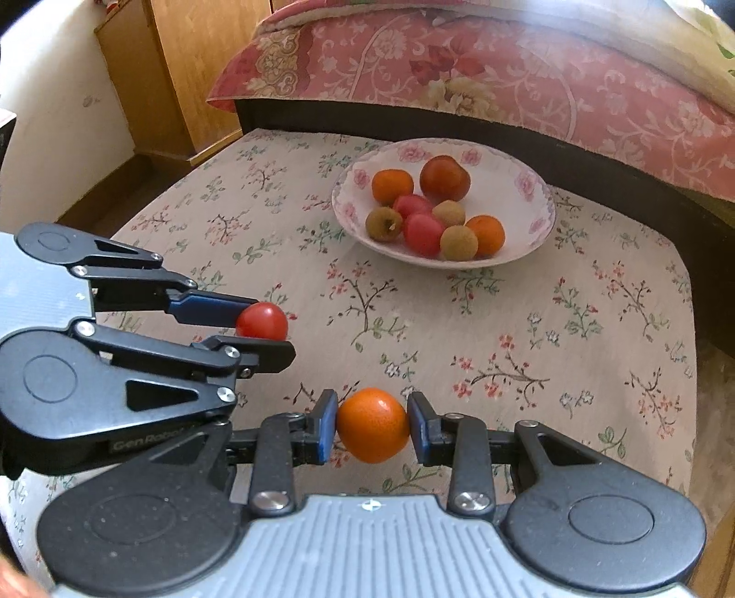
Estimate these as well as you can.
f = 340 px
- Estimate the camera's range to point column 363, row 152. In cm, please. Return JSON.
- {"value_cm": 36.7}
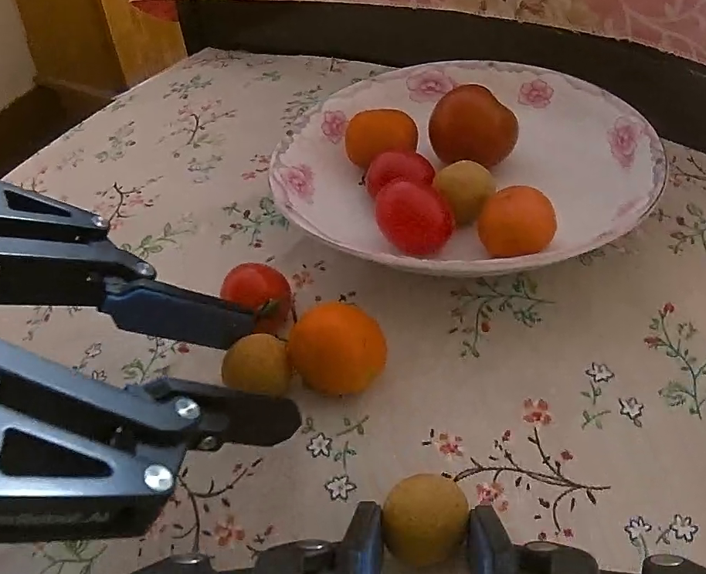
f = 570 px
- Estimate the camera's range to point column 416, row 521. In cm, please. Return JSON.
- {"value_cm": 13.2}
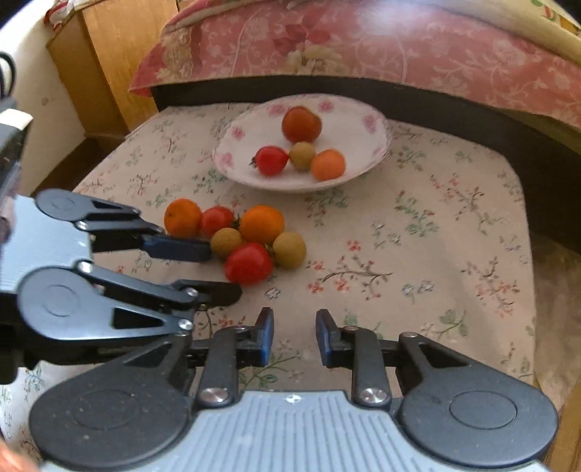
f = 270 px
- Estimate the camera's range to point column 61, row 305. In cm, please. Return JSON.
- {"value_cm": 8.4}
